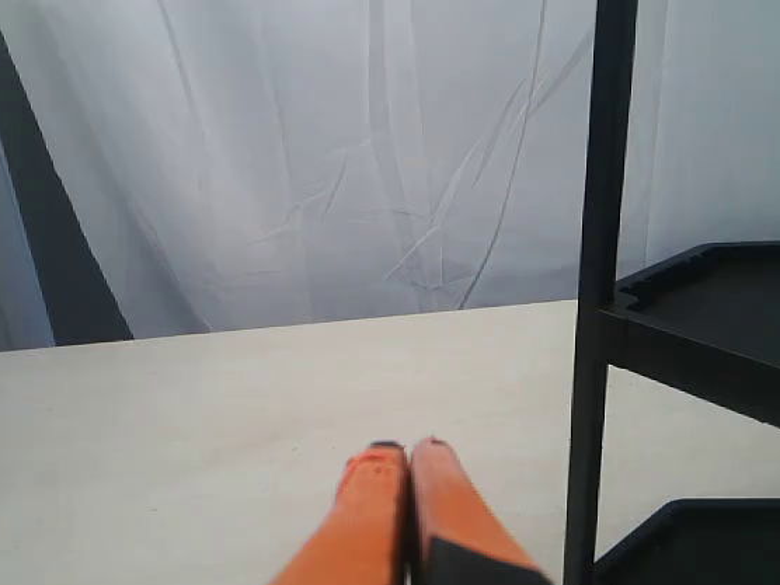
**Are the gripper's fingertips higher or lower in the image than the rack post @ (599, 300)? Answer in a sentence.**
The gripper's fingertips are lower in the image.

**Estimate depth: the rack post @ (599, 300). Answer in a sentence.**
The camera sees the rack post @ (599, 300) at a depth of 281mm.

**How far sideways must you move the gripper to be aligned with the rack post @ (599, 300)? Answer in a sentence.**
The side-to-side move that centers the gripper on the rack post @ (599, 300) is 79mm right.

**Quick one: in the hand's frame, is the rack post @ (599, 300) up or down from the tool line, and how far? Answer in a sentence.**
The up/down move of the end effector in its own frame that lines it up with the rack post @ (599, 300) is 25mm down.

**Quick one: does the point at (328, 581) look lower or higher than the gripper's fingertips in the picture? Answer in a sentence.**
The point at (328, 581) is lower in the picture.

